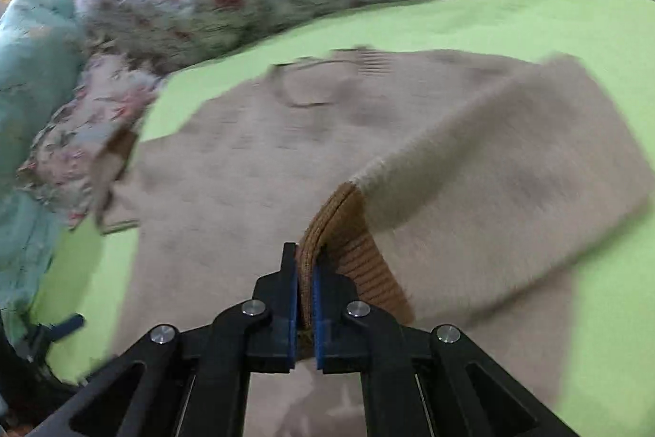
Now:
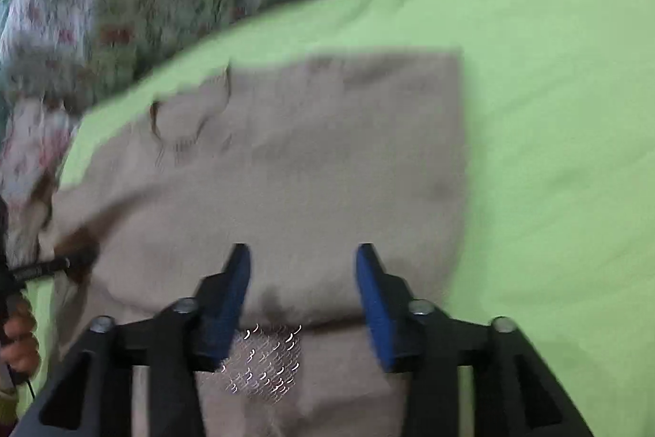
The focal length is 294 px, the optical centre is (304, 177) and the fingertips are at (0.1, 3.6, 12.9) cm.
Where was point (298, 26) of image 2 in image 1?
[417, 21]
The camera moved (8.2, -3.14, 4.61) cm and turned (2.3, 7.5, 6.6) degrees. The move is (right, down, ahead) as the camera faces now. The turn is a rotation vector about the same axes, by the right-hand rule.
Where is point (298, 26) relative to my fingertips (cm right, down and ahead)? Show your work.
Match in image 1: (417, 21)
Lens distortion: too large to triangulate
Depth by eye ≈ 28.1 cm
Right of the camera ≈ -0.6 cm
Down from the camera ≈ -15.8 cm
From the fingertips = (right, down, depth) − fingertips = (-0.6, -15.8, 28.1) − (0.1, 3.6, 12.9) = (-0.7, -19.4, 15.2) cm
Would closing now pinch that exact spot? no
